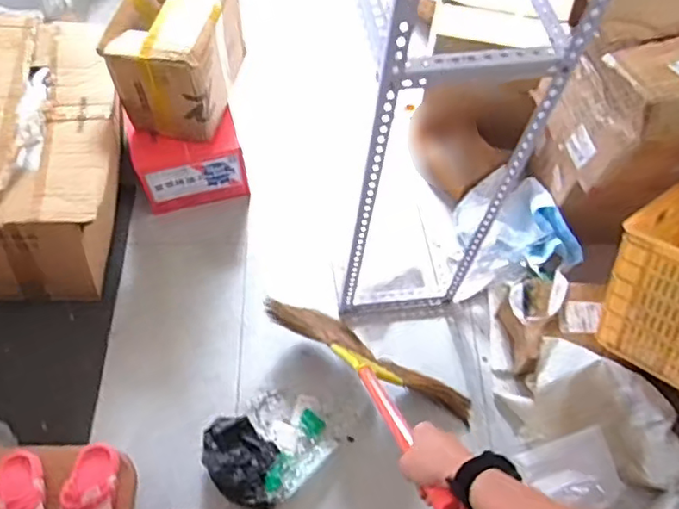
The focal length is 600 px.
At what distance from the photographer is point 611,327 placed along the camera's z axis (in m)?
1.33

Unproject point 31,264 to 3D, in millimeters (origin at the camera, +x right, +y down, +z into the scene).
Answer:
(-717, 24, 1403)

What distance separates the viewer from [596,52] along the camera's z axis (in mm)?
1337

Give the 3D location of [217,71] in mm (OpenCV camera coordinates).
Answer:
(-313, -470, 1542)

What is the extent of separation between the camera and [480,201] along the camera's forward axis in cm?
174.7

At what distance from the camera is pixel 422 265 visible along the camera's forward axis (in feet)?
5.58

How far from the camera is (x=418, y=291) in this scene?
1642mm

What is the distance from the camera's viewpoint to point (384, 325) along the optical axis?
1.60 meters

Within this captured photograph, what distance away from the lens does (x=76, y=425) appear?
1.45 meters

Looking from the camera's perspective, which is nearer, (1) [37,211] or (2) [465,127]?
(1) [37,211]

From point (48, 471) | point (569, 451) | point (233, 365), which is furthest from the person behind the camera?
point (233, 365)

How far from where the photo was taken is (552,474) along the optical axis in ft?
4.47

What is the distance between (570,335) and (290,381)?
0.69 m

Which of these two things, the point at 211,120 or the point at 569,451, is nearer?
the point at 569,451

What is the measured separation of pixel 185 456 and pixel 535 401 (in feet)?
2.74

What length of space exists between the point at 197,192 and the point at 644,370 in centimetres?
122.7

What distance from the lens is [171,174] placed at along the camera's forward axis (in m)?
1.67

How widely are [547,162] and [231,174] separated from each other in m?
0.89

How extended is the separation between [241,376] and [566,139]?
1006mm

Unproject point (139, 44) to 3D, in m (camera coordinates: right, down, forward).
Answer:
(-0.459, -0.483, 1.378)

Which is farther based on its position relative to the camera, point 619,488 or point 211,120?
point 211,120

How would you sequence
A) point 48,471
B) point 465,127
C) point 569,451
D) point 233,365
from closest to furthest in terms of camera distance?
point 48,471 → point 569,451 → point 233,365 → point 465,127

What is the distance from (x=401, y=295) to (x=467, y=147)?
1.669 ft
